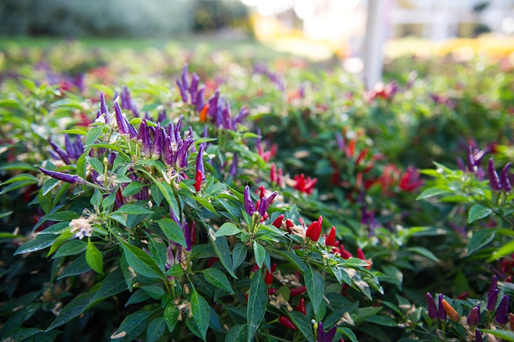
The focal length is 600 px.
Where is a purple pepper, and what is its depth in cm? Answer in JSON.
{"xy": [63, 177], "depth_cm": 46.4}
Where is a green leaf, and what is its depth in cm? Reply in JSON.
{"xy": [316, 292], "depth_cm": 46.3}
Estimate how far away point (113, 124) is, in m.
0.48
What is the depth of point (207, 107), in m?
0.60
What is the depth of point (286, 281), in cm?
52.2
